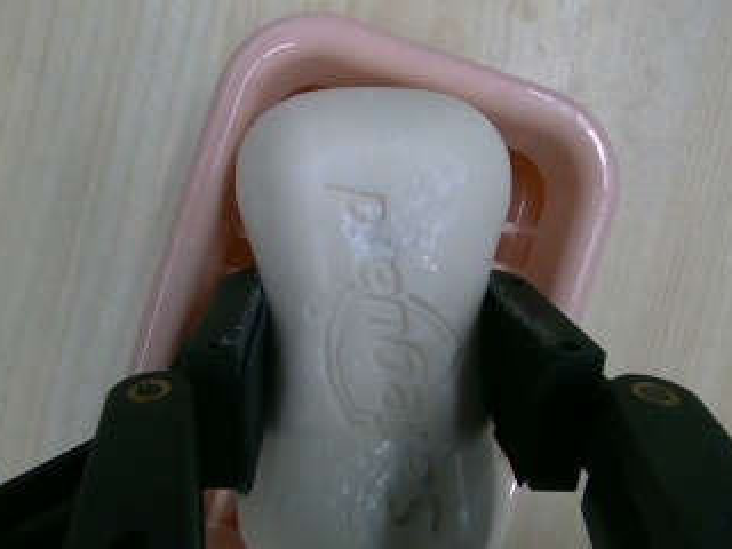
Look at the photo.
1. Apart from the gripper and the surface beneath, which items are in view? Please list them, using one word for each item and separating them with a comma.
Soap, dish
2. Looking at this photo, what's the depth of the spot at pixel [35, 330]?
The image puts the spot at pixel [35, 330] at a depth of 4.8 inches.
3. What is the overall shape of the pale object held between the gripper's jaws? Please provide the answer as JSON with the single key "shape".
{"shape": "rounded bar with a narrowed waist"}
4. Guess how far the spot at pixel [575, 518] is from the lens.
From where the picture was taken, the spot at pixel [575, 518] is about 5.6 inches away.
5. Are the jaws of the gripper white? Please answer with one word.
No
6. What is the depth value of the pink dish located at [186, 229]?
From the viewpoint of this photo, the pink dish located at [186, 229] is 4.4 inches away.
